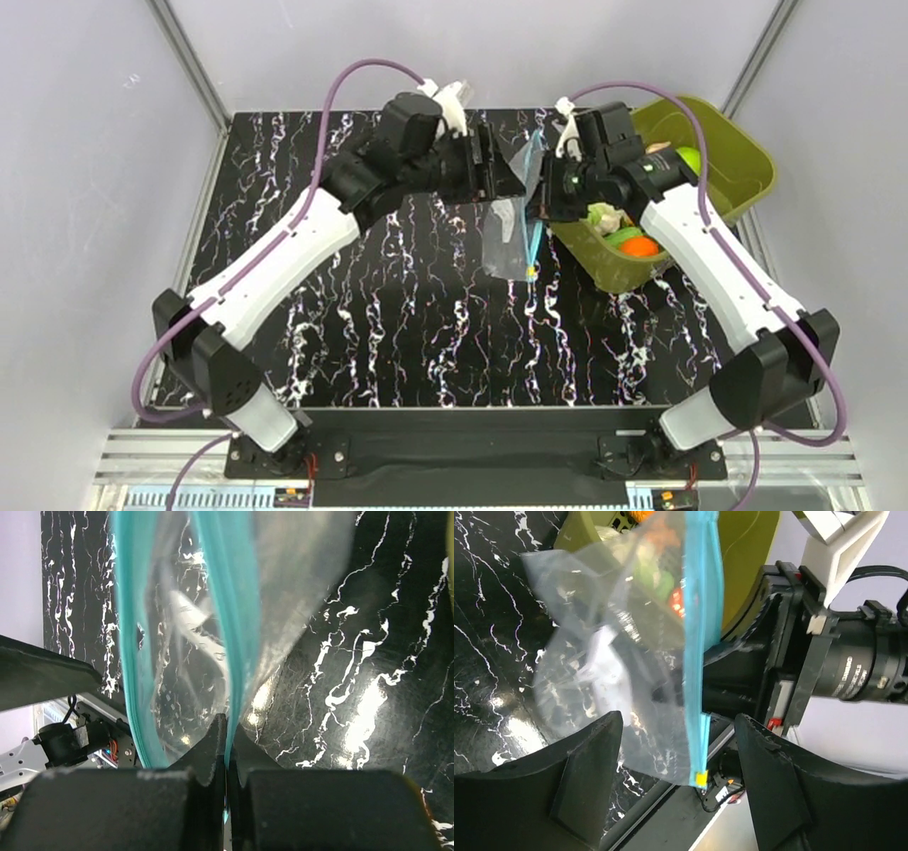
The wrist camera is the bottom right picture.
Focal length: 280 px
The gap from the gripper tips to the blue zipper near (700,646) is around 5.2 cm.
